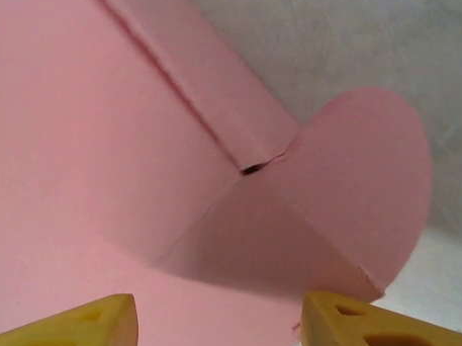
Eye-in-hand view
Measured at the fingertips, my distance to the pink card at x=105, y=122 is 2.3 inches.
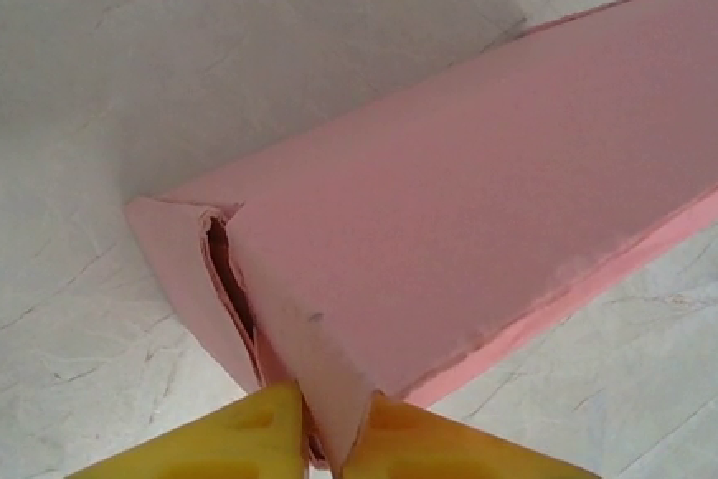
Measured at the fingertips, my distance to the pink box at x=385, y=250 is 1.1 inches.
